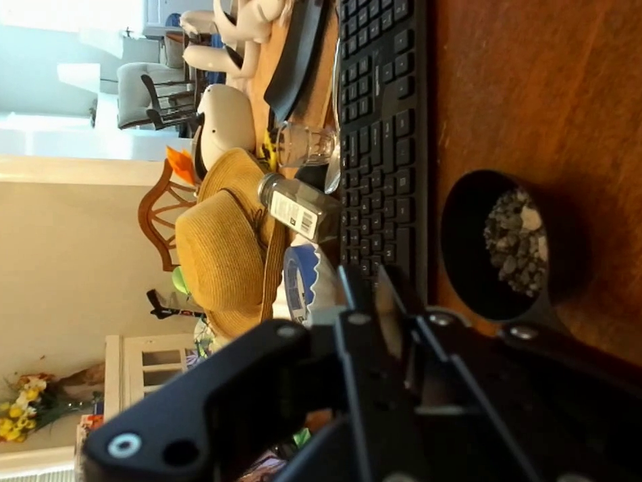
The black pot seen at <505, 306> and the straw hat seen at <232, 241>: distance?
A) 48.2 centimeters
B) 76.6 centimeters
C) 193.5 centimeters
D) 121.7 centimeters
A
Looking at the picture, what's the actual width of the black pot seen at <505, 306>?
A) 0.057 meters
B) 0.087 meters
B
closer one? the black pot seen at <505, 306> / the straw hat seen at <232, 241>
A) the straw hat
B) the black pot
B
